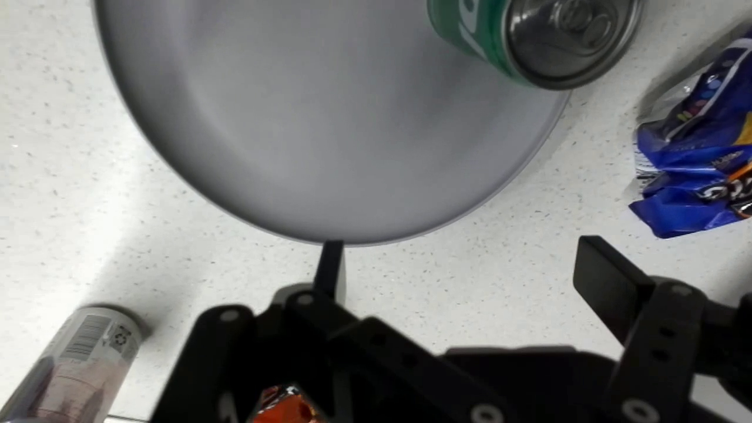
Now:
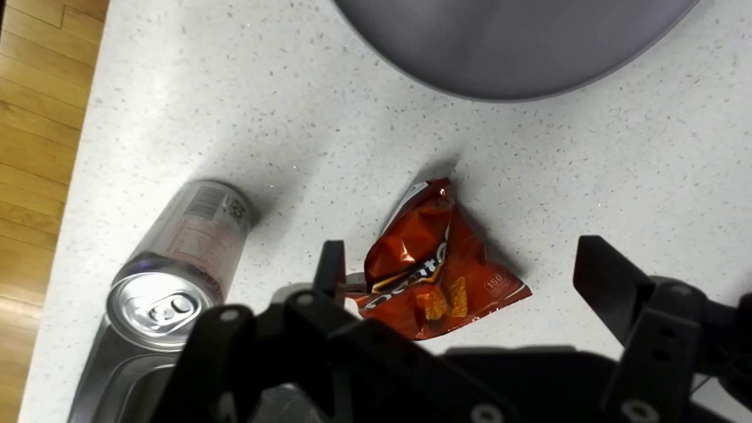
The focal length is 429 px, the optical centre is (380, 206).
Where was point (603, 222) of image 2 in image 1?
[479, 324]
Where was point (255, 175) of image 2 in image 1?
[141, 298]
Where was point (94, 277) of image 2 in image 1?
[6, 378]
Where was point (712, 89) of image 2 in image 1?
[563, 220]
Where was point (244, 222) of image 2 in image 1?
[128, 345]
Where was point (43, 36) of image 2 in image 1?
hidden
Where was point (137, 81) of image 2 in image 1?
[19, 232]
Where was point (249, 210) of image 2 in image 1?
[138, 329]
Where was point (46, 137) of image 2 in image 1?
hidden
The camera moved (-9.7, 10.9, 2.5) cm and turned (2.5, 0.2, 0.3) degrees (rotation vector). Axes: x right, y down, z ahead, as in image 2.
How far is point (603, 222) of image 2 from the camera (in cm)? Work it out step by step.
Same point in image 1: (479, 324)
Lens distortion: small
Corrected for the turn = (479, 324) rotated by (-2.5, -0.2, -0.3) degrees = (479, 344)
Disparity in x = 479 - 603 = -124 px
Pixels from centre = 479 - 380 = 99 px
Depth = (focal length * move right - pixels from centre * move ahead) / disparity = (429 * (-9.7) - 99 * 2.5) / (-124) = (-4161.3 - 247.5) / (-124) = -4408.8 / (-124) = 35.6 cm
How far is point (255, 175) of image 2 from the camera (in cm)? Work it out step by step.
Same point in image 1: (141, 298)
Lens distortion: small
Corrected for the turn = (141, 298) rotated by (-2.5, -0.2, -0.3) degrees = (137, 319)
Disparity in y = 319 - 175 = 144 px
Pixels from centre = 319 - 206 = 113 px
Depth = (focal length * move down - pixels from centre * move ahead) / disparity = (429 * 10.9 - 113 * 2.5) / 144 = (4676.1 - 282.5) / 144 = 4393.6 / 144 = 30.5 cm
